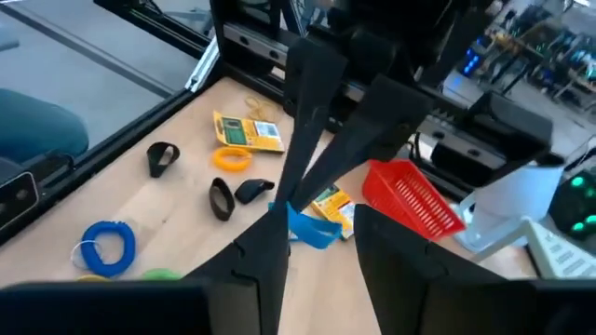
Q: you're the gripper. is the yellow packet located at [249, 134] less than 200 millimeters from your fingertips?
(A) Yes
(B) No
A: B
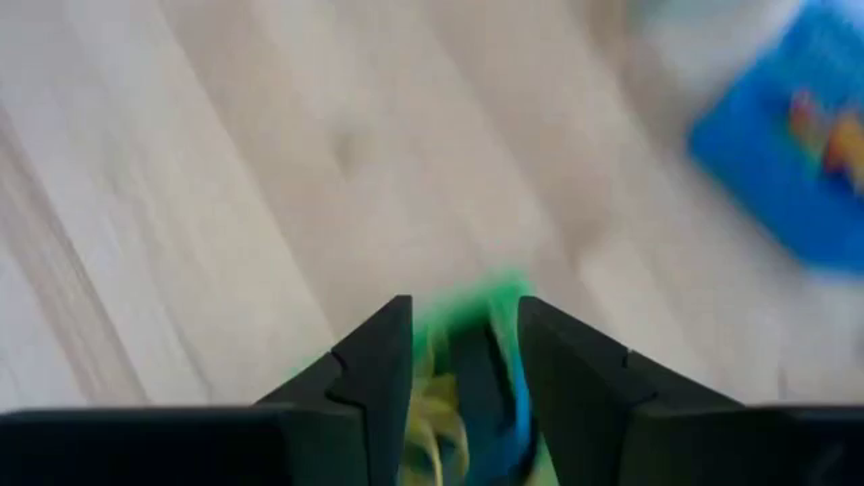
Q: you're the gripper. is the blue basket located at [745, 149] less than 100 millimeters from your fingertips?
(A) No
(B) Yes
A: A
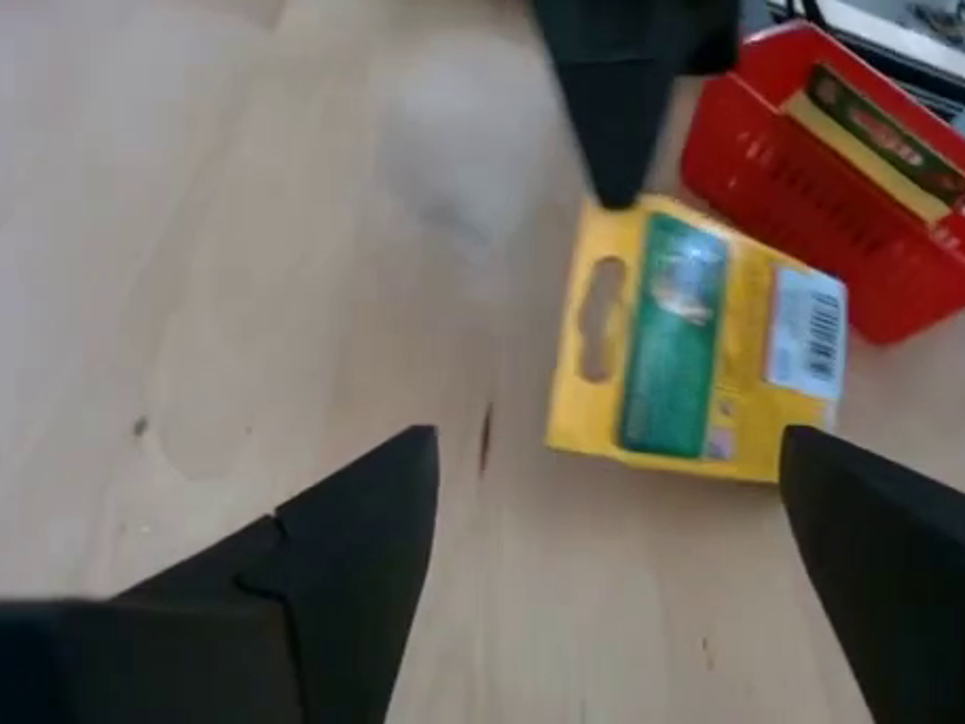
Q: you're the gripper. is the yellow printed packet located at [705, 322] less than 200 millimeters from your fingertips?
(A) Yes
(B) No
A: A
